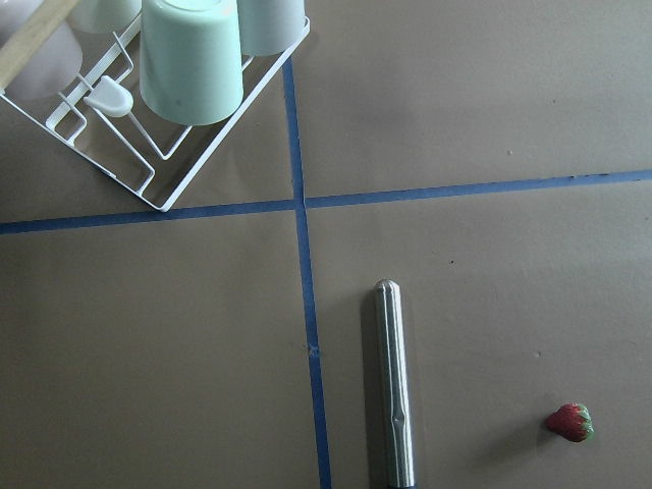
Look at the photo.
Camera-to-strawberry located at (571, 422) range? Roughly 404 millimeters.
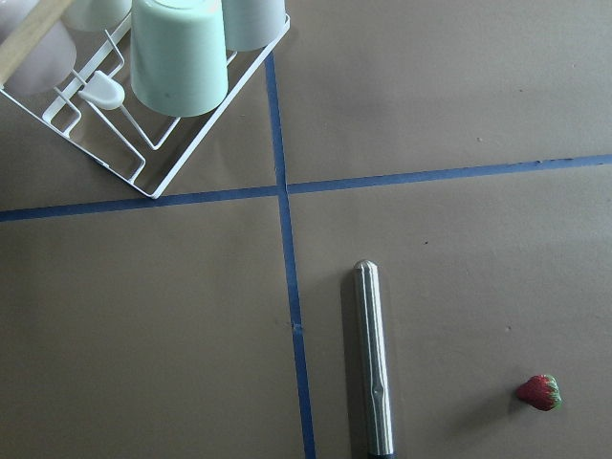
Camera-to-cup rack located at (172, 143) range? Roughly 432 millimeters.
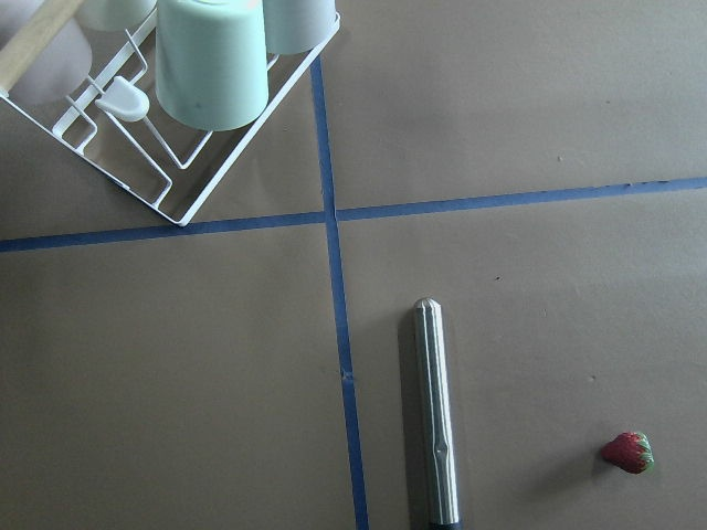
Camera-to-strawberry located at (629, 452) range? Roughly 401 millimeters.
